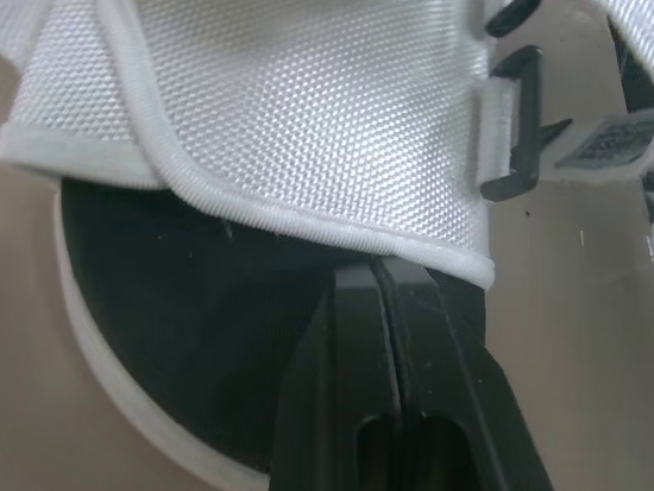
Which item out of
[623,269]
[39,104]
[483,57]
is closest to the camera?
[39,104]

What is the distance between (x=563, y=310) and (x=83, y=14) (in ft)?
0.476

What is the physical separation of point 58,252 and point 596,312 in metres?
0.150

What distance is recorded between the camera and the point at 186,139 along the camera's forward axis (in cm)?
8.7

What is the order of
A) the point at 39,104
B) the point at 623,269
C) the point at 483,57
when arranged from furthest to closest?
the point at 623,269, the point at 483,57, the point at 39,104

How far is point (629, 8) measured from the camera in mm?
83

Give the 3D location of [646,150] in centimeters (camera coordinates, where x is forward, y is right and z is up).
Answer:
(9.5, 6.6, 2.0)

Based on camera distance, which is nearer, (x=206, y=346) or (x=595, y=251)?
(x=206, y=346)

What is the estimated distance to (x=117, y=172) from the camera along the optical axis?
0.283ft

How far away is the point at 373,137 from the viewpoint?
99 millimetres

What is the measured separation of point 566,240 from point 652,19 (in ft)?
0.289

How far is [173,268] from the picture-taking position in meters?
0.089

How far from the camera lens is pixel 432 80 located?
0.106 m

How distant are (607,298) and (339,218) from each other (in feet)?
0.355

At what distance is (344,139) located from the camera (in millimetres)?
96

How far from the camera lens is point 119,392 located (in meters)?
0.090

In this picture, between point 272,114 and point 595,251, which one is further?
point 595,251

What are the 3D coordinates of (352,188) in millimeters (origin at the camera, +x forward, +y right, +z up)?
(94, 5, 12)

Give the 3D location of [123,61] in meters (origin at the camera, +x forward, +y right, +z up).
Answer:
(0.087, -0.038, 0.034)

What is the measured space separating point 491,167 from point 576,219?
0.078 metres

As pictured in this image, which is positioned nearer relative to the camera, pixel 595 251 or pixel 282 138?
pixel 282 138

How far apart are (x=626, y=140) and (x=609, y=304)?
6.9 cm

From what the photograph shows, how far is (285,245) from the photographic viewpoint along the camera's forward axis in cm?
9.1
